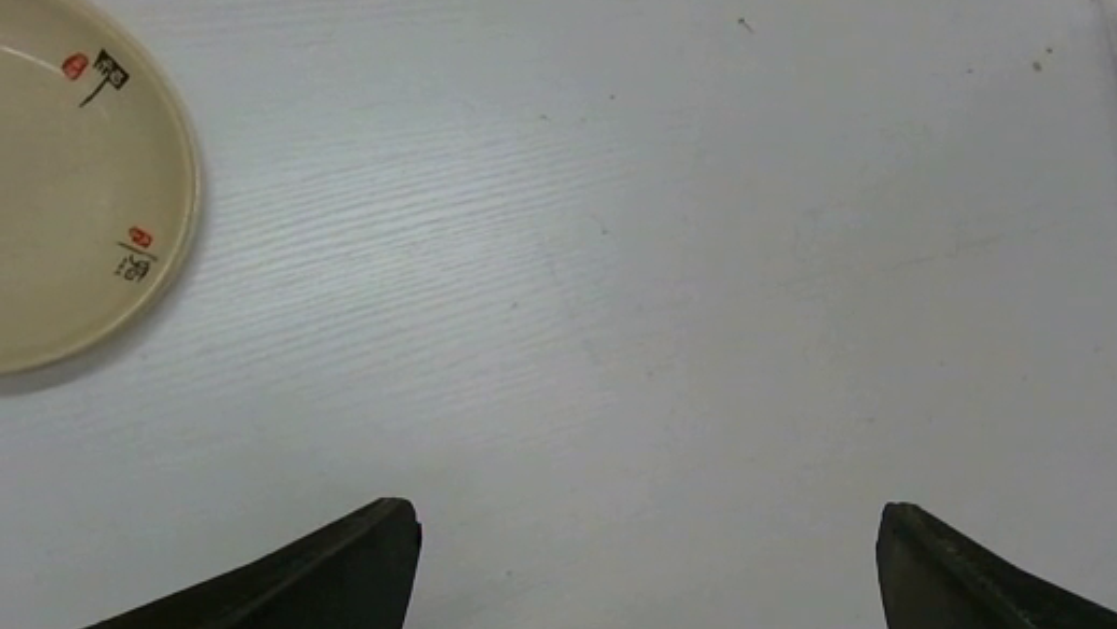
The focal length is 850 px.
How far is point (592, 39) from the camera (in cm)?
41.3
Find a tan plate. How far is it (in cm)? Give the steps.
Pixel: (76, 169)
Opposite edges: (102, 14), (102, 341)
Apparent size = 341 - 14 = 327 px
Physical size ≈ 12.7 cm
Depth = focal length · physical size / apparent size = 850 · 12.7 / 327 = 33.0 cm
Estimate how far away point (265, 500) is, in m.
0.354
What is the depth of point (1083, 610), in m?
0.092
